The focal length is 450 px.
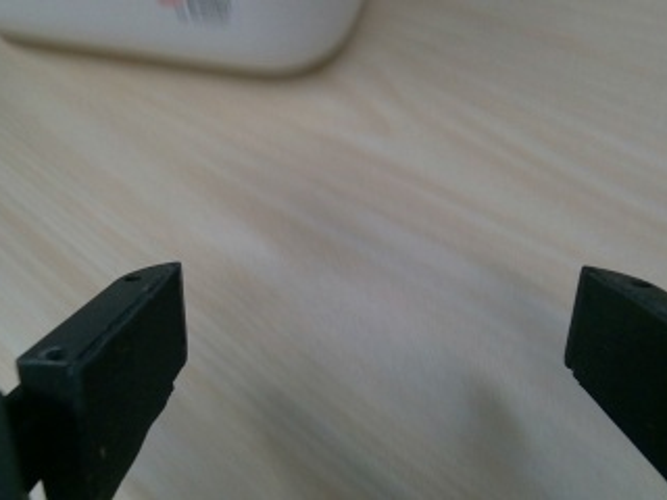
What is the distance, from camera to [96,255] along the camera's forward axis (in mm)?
140

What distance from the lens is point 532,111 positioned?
6.73 inches

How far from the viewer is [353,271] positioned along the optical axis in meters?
0.14

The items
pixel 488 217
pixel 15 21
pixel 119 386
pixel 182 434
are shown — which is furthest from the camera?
pixel 15 21

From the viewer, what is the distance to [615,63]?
0.607 feet

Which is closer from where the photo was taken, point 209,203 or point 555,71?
point 209,203

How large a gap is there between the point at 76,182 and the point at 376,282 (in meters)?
0.11

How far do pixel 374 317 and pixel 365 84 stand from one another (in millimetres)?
97

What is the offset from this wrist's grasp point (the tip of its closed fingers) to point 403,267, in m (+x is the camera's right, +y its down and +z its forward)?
(0.013, -0.001, 0.025)

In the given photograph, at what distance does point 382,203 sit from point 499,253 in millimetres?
40

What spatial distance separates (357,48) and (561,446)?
160 millimetres

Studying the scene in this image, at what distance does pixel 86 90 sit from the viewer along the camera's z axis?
0.18 meters

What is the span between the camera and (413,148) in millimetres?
161

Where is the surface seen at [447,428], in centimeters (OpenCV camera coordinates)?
(2.9, 4.5, 11.5)

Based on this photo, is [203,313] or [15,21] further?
[15,21]

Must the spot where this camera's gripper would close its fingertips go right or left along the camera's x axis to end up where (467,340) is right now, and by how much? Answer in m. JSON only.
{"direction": "right", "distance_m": 0.029}

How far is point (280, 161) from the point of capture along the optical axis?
158mm

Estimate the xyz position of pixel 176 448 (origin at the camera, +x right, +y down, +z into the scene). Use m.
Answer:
(-0.039, 0.050, 0.112)

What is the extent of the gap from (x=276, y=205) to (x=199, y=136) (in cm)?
4.3

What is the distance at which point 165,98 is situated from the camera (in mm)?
173

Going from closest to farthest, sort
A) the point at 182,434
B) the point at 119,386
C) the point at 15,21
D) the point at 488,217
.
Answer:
the point at 119,386, the point at 182,434, the point at 488,217, the point at 15,21

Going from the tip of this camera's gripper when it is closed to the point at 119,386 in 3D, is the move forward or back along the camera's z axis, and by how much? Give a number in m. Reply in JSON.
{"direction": "back", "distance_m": 0.045}

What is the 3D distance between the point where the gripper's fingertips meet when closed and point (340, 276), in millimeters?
24

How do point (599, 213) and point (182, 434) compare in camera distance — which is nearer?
point (182, 434)

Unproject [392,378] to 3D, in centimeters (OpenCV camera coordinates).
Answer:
(1.6, 3.4, 12.1)

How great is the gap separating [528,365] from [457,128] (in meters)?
0.09

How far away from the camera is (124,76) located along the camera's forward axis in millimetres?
180
